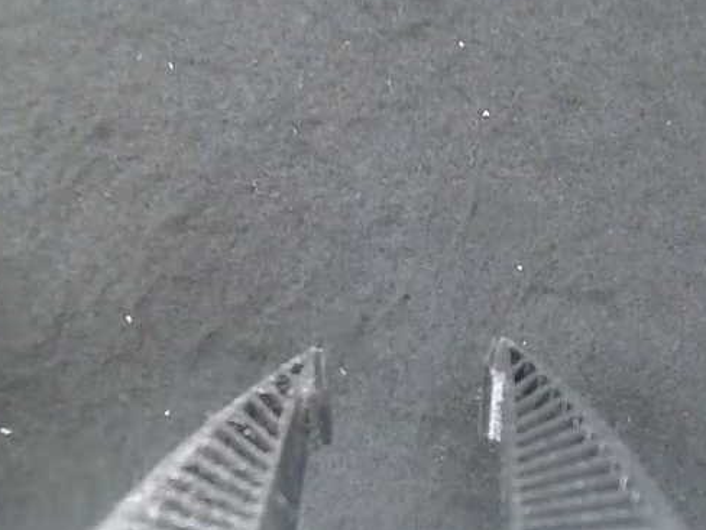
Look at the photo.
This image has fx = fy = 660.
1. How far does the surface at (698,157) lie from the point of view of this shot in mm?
Approximately 179 millimeters.
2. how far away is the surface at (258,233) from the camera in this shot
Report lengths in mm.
Approximately 181 millimeters.
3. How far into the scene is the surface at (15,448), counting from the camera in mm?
Approximately 170 millimeters.
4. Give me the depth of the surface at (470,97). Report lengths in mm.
Approximately 187 millimeters.
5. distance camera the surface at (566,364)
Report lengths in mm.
Approximately 167 millimeters.
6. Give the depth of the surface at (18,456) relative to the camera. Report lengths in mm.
Approximately 169 millimeters.
